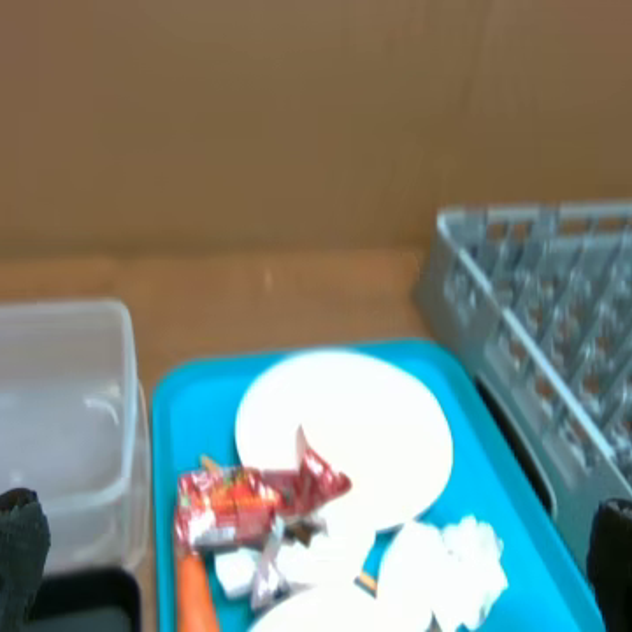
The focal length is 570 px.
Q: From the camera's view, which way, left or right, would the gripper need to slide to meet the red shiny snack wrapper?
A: Left.
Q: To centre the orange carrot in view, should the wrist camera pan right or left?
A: Left.
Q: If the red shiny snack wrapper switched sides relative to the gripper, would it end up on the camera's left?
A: No.
